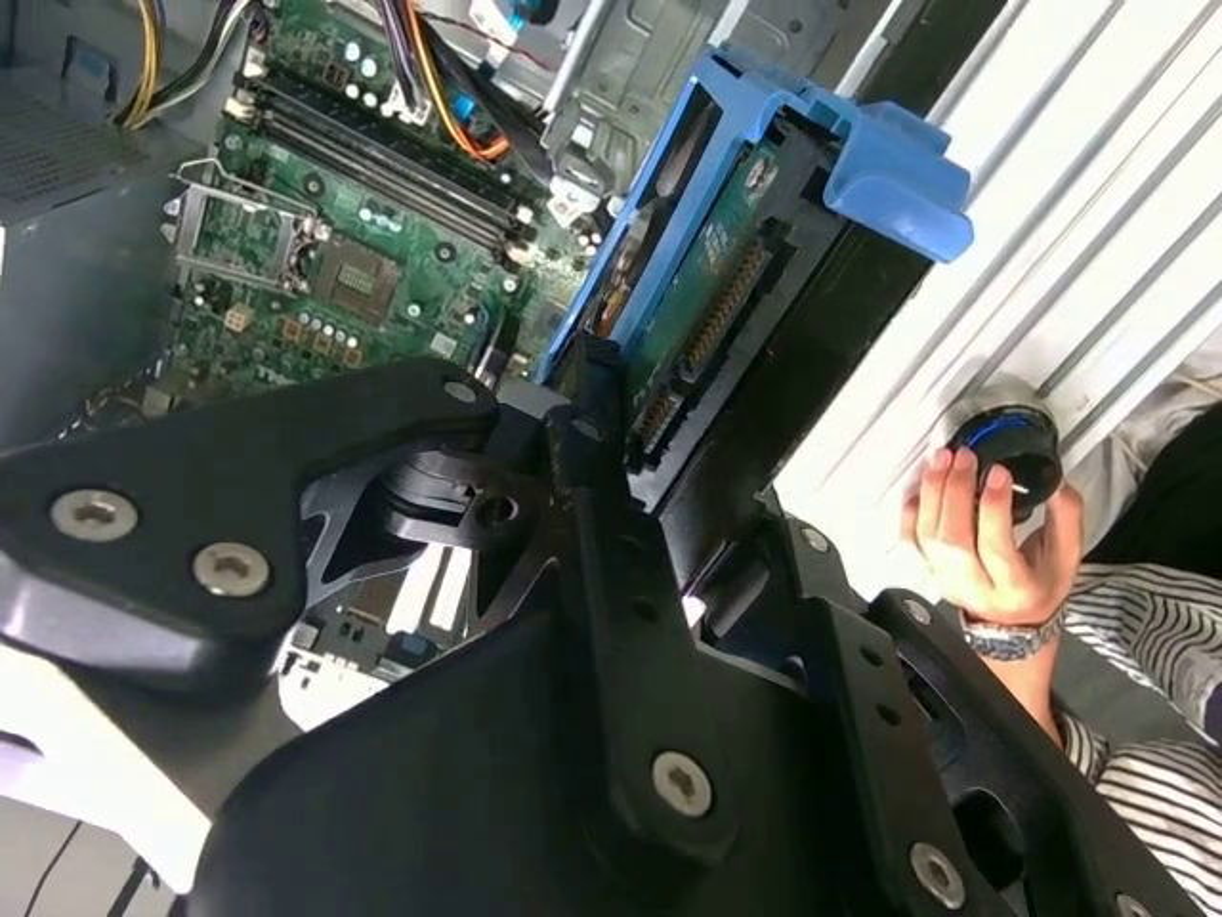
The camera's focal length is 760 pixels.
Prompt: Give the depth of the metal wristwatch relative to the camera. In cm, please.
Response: 51.6 centimeters

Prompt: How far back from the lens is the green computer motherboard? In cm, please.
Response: 40.7 centimeters

